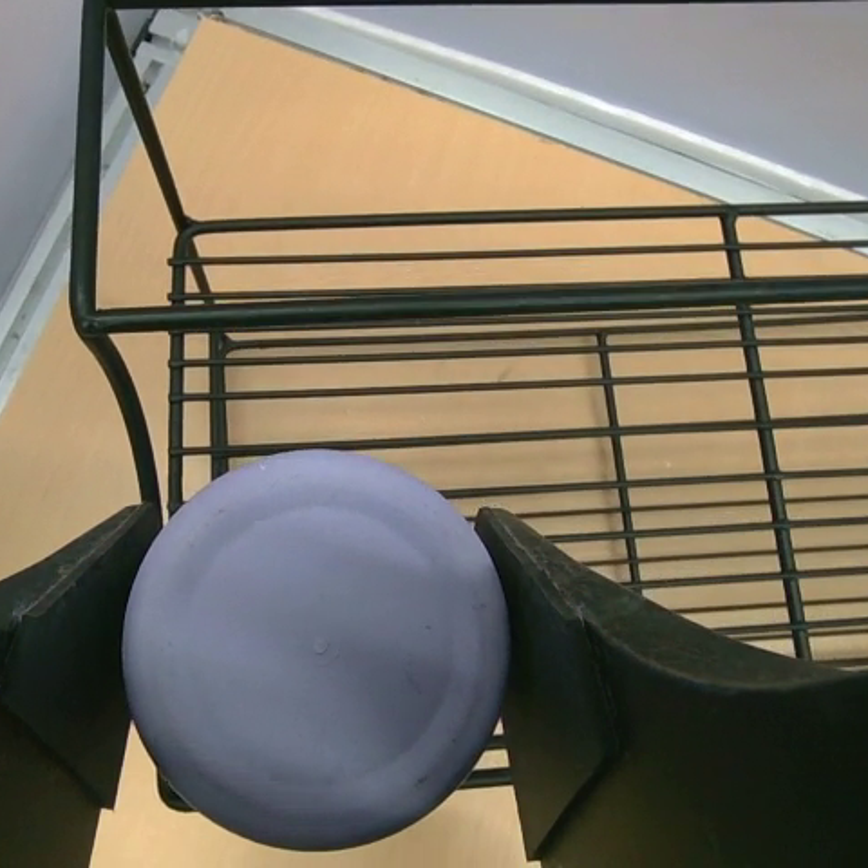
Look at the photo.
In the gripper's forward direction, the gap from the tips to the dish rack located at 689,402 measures 190 millimeters.
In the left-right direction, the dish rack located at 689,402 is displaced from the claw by 203 millimeters right.
